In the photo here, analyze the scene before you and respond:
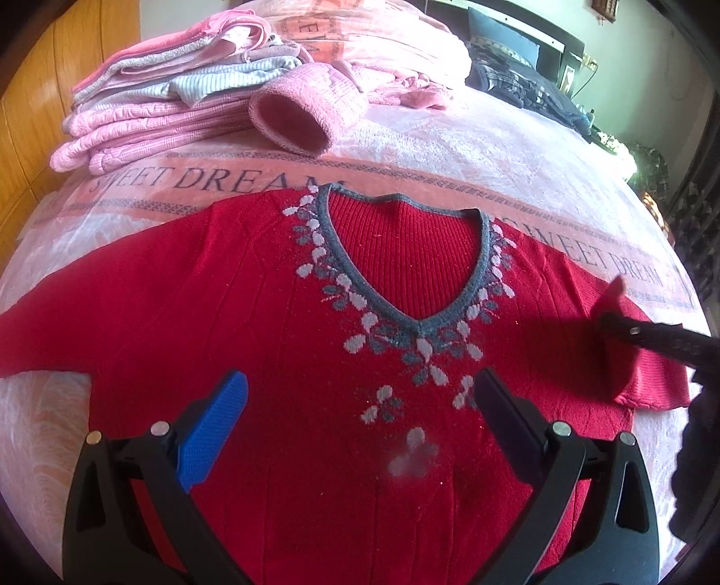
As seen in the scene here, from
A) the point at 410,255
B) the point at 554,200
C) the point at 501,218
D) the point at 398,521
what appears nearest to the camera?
the point at 398,521

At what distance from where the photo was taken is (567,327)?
196 millimetres

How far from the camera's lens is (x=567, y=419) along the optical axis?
5.94 inches

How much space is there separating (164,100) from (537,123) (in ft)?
3.327

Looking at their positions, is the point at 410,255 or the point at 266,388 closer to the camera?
the point at 266,388

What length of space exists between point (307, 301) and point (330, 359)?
45 millimetres

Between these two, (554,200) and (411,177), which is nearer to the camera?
(411,177)

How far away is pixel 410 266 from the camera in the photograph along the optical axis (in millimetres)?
212

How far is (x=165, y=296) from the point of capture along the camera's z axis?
176 mm

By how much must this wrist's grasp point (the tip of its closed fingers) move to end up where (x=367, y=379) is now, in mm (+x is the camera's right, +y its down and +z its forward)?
(4, 15, 29)

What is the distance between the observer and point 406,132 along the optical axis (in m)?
0.375

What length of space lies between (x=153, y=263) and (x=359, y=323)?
0.612ft

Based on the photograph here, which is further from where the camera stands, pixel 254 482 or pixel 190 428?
pixel 254 482

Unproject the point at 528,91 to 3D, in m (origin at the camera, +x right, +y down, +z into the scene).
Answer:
(0.697, -0.851, 0.752)

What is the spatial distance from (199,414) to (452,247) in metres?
0.218

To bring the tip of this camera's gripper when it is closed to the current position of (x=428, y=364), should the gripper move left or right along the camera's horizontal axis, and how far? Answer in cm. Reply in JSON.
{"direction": "right", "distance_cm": 4.2}

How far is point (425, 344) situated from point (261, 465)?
125mm

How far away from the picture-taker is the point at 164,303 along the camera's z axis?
17.3 cm

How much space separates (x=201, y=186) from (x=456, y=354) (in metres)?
0.303

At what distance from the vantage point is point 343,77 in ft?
1.051

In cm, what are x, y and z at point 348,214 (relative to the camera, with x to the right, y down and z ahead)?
(-1.2, -7.2, 24.0)

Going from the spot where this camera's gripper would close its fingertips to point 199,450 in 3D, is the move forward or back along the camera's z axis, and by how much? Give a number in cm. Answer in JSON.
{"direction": "back", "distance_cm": 6.3}

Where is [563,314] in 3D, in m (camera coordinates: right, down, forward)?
(0.183, 0.017, 0.202)

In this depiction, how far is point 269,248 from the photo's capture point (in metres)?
0.212

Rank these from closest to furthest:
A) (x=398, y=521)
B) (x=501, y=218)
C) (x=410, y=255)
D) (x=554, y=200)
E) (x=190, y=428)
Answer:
(x=190, y=428) < (x=398, y=521) < (x=410, y=255) < (x=501, y=218) < (x=554, y=200)

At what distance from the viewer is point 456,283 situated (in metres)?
0.207

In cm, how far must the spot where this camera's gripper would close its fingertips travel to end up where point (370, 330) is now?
5.0
